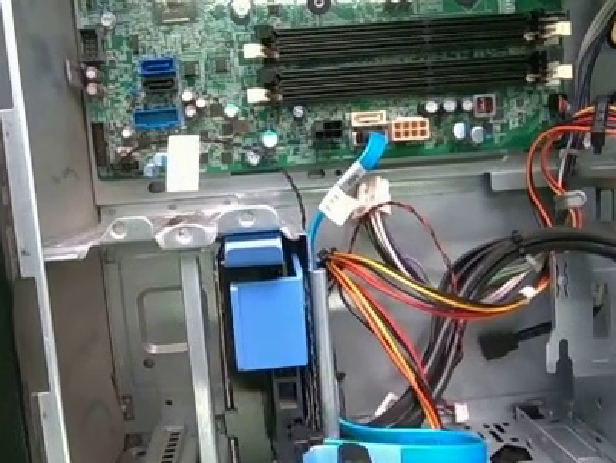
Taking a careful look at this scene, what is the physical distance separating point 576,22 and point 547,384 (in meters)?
0.202

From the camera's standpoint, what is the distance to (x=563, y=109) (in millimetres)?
315

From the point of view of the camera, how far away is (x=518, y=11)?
0.316 metres

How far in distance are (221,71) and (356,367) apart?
0.577 ft

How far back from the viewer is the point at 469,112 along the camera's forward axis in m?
0.318

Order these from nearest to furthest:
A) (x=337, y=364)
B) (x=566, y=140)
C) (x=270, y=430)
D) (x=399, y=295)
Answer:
(x=270, y=430) < (x=399, y=295) < (x=566, y=140) < (x=337, y=364)

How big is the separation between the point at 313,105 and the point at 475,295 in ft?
0.406

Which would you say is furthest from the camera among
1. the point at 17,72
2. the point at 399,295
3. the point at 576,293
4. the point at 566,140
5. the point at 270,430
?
the point at 566,140

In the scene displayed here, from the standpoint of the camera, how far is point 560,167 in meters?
0.315

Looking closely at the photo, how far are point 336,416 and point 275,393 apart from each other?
25mm

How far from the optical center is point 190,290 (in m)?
0.178

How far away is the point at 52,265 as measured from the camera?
16.9 centimetres

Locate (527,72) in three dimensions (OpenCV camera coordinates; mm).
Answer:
(112, -81, 315)

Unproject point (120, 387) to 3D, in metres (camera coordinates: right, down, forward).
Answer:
(-0.103, 0.086, 0.328)

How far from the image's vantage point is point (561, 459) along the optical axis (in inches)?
11.40

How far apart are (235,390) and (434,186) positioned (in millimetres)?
190

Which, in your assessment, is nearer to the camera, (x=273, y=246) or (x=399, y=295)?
(x=273, y=246)

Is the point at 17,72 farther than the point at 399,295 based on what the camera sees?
No

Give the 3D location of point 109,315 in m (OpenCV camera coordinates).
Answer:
(-0.108, 0.046, 0.326)

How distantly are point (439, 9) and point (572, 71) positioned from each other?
0.073 meters

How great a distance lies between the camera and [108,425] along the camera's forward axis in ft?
0.945

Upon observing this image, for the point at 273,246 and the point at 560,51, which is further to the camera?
the point at 560,51

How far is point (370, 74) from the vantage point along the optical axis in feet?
1.011
